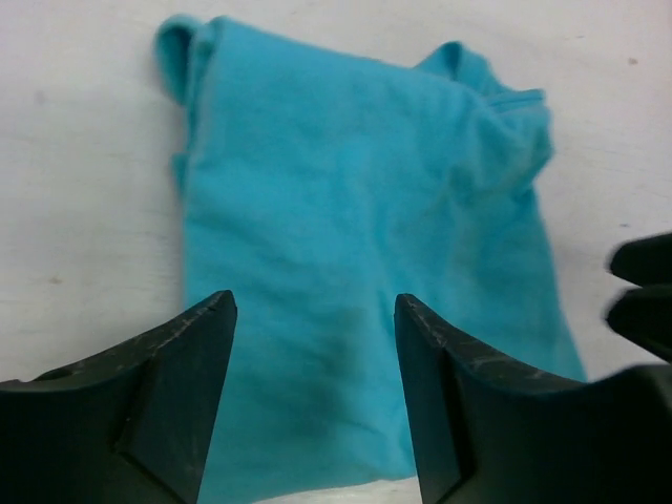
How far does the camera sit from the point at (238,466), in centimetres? 16.3 cm
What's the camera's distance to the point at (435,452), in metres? 0.094 m
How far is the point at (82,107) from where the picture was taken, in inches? 7.3 in
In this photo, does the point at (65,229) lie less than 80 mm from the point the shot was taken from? no
